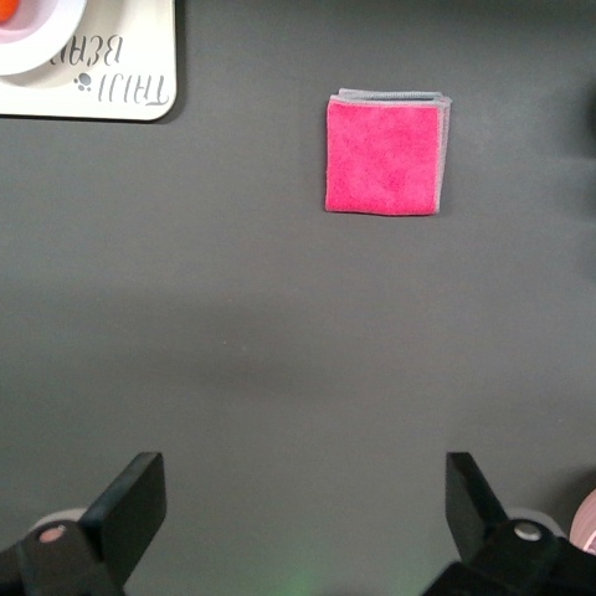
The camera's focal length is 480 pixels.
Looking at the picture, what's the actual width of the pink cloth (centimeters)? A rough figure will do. 12 cm.
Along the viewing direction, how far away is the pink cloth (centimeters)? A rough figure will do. 49 cm.
